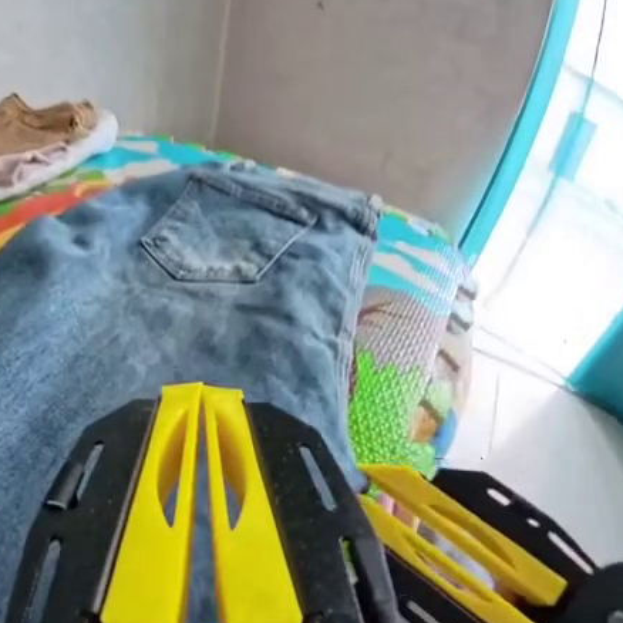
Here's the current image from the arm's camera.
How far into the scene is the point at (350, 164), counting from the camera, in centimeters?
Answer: 166.9 centimeters
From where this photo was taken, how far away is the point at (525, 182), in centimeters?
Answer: 154.8 centimeters
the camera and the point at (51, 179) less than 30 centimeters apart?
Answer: no
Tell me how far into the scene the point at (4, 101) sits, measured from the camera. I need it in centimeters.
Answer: 64.6 centimeters
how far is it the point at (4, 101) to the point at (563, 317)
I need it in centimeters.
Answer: 220.0 centimeters
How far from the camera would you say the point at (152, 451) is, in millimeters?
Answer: 85 millimeters
